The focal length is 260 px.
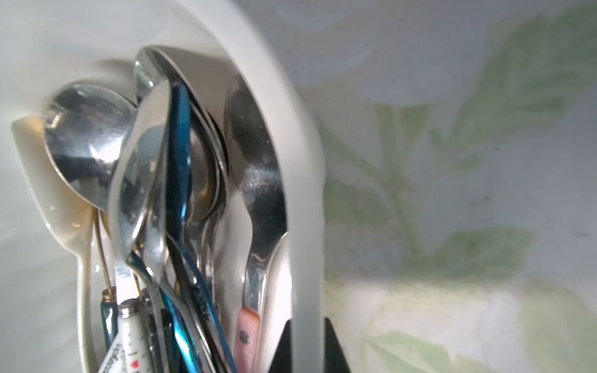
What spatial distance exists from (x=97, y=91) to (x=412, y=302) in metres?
0.155

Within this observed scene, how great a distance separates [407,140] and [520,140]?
0.119ft

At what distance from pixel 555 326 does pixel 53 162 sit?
208mm

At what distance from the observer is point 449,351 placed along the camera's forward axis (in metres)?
0.112

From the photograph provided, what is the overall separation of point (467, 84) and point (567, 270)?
72 millimetres

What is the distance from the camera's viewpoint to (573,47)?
0.256 feet

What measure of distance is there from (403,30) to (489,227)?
0.245 ft

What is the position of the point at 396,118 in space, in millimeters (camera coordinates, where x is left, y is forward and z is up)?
(-37, 97, 24)

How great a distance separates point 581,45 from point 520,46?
0.016 metres

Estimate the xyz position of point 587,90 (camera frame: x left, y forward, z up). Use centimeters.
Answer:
(-9.1, 8.0, 2.8)

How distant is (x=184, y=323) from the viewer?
131 millimetres

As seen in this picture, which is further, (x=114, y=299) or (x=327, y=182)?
(x=114, y=299)

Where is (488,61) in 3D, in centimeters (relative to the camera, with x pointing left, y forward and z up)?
(-6.4, 8.5, 3.9)

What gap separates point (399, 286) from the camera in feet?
0.365

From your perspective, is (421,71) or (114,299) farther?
(114,299)

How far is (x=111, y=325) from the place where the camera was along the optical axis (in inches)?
5.51

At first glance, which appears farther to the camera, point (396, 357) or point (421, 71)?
point (396, 357)

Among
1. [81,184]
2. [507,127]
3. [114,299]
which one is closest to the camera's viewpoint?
[507,127]

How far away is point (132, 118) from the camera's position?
10.3 cm

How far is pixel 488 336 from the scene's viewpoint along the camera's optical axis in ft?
0.348

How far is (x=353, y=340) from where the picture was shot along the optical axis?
12.4 cm

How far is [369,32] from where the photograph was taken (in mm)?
93

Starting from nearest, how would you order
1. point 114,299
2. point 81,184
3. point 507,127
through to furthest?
point 507,127
point 81,184
point 114,299
